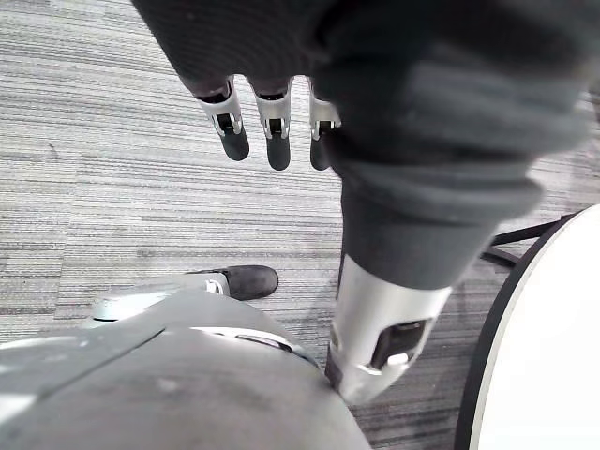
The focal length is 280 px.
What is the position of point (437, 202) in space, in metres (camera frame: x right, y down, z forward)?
(0.023, -0.006, 0.051)

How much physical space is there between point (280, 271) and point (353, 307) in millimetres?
522

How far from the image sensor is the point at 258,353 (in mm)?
117

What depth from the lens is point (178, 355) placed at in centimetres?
11.0

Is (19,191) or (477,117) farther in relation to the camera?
(19,191)

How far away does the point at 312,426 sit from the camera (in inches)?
3.03

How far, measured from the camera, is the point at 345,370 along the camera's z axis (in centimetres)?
8.7

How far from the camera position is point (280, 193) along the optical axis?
627 millimetres

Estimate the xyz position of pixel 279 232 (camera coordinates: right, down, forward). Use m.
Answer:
(-0.060, -0.003, 0.606)

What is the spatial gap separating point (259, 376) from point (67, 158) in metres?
0.67

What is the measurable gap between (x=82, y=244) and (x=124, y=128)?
24.5 centimetres

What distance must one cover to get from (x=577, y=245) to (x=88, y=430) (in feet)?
1.36

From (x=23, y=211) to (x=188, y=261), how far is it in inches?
12.03

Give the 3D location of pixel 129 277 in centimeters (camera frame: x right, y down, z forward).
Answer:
(-33.1, 8.3, 53.0)

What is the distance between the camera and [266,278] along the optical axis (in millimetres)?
550

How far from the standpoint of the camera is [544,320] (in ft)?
0.88

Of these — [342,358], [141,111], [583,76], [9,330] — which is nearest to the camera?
[583,76]

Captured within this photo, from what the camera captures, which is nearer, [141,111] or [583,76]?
[583,76]

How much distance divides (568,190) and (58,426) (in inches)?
43.17

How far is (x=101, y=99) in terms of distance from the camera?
587 millimetres

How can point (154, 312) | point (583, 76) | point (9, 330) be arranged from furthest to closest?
point (9, 330) → point (154, 312) → point (583, 76)

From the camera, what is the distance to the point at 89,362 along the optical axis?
0.10 m

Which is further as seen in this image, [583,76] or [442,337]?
[442,337]
